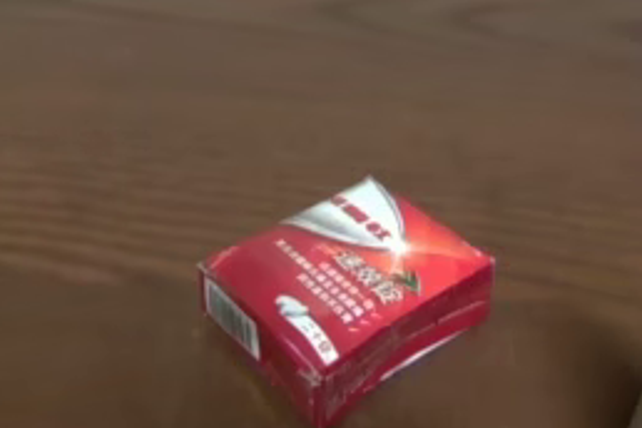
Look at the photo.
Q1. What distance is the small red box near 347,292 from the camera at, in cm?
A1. 28.0 cm.

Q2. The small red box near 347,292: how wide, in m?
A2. 0.086 m.

